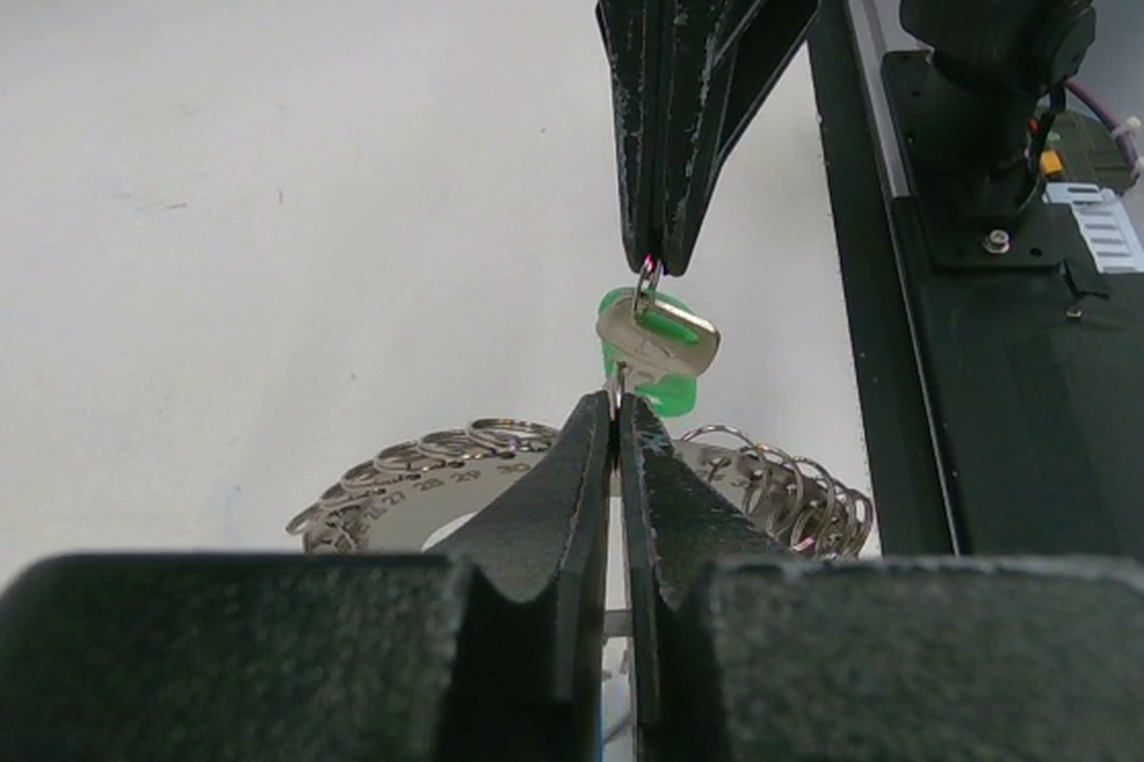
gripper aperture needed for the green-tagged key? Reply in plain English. Looks like 0.9 inches.
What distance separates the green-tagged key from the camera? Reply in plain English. About 6.4 inches.
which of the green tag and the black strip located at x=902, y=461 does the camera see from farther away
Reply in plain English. The black strip.
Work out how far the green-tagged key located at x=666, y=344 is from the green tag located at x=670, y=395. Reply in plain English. It comes to 0.6 inches.
